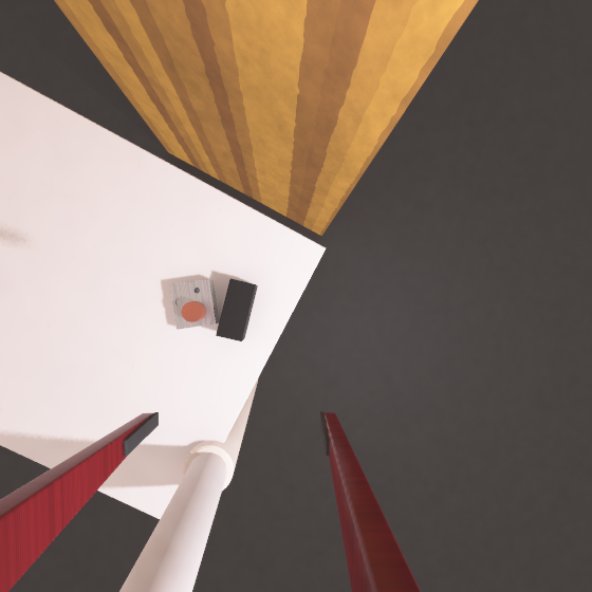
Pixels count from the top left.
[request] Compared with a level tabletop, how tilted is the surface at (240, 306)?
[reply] 0°
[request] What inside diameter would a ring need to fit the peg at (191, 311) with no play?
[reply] 35 mm
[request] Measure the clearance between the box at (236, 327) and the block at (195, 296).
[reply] 8 mm
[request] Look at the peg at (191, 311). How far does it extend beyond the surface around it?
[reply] 24 mm
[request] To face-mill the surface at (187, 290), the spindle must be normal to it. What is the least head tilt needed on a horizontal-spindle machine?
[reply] 90°
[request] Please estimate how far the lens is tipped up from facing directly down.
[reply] 4°
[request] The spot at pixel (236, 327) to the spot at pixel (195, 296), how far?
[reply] 95 mm
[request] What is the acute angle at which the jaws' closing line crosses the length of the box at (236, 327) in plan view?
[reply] 76°
